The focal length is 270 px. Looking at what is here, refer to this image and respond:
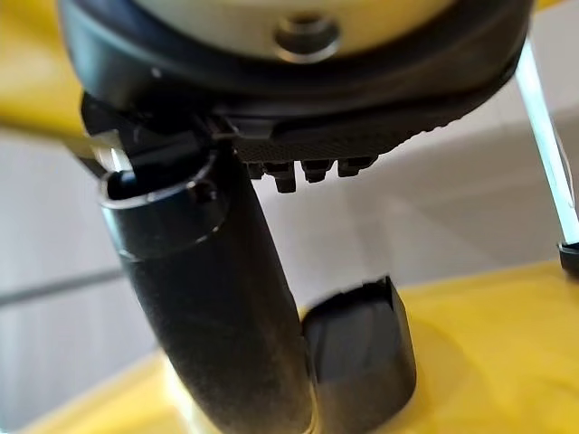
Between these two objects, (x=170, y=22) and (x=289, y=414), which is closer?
(x=170, y=22)

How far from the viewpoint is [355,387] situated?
16.5 centimetres

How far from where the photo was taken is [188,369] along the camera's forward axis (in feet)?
0.219

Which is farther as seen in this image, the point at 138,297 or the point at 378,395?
the point at 378,395

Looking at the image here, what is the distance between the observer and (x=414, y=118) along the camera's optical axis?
62mm

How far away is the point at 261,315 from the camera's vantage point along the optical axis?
6.3 centimetres

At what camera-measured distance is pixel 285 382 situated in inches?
2.87

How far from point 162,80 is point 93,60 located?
1.3 cm

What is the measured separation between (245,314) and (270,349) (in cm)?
1.2

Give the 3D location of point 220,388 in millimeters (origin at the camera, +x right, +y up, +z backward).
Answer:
(-18, -42, -71)

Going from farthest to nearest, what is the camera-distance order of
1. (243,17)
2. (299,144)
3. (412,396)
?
(412,396) > (299,144) > (243,17)

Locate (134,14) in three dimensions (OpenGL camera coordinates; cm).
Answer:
(-2.4, 3.3, -4.3)

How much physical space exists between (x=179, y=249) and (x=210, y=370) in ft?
0.111

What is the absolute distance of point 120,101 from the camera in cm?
5.3

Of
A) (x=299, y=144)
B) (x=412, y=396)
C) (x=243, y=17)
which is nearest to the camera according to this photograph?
(x=243, y=17)

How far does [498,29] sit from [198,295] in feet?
0.223

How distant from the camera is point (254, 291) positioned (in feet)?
0.203

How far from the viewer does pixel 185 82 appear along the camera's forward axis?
0.047m

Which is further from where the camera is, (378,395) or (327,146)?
(378,395)

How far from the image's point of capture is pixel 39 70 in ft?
0.692

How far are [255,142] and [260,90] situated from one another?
0.047 feet

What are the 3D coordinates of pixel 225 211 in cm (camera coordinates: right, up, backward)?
(-1.3, 0.3, -5.7)

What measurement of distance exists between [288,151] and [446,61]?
1.44 inches
